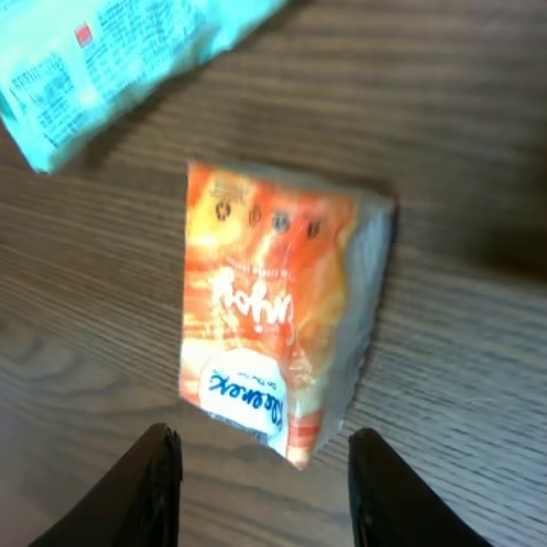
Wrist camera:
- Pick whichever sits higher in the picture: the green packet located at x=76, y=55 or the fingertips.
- In the picture, the green packet located at x=76, y=55 appears higher than the fingertips.
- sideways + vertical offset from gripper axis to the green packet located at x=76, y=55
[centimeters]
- The alignment correction needed for the green packet located at x=76, y=55 in gripper coordinates is 6.0 cm to the left and 6.9 cm up.
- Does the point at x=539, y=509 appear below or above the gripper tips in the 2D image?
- In the 2D image, the point at x=539, y=509 is below the gripper tips.
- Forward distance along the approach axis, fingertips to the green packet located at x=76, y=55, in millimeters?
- 86 mm more.
